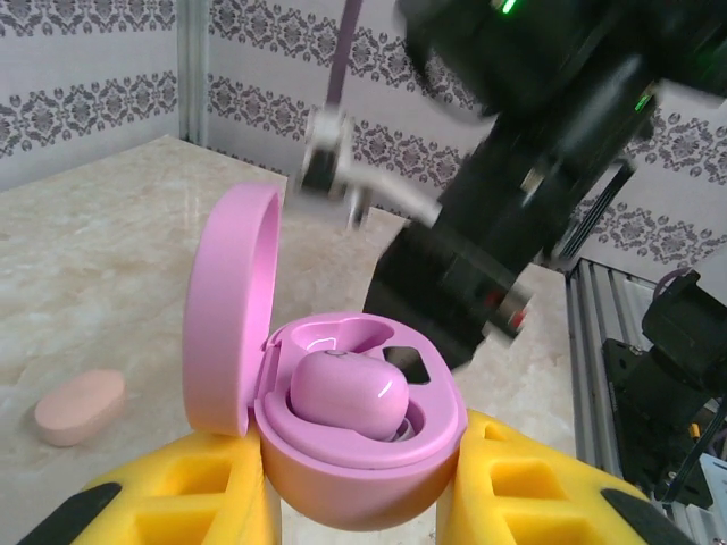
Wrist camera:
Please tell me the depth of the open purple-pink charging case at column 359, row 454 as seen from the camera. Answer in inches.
2.7
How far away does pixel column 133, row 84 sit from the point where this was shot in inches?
27.5
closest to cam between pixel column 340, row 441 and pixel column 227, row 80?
pixel column 340, row 441
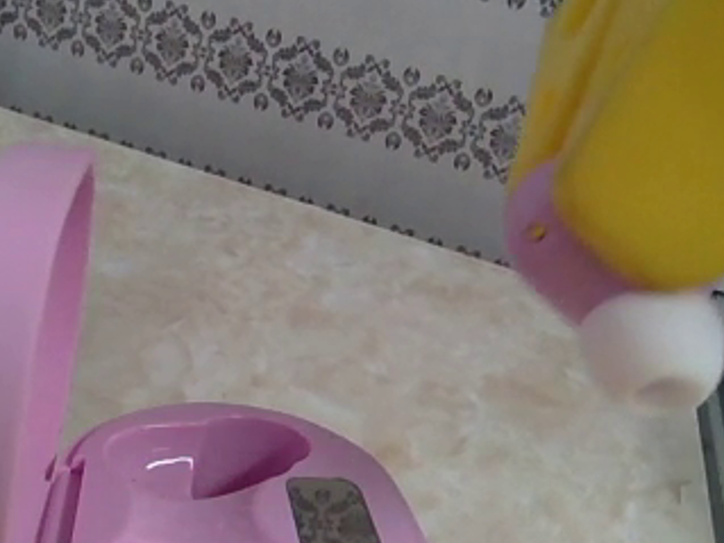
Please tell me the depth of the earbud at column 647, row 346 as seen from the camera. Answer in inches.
3.3
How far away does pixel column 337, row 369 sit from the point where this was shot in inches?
21.1
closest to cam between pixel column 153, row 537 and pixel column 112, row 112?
pixel column 153, row 537
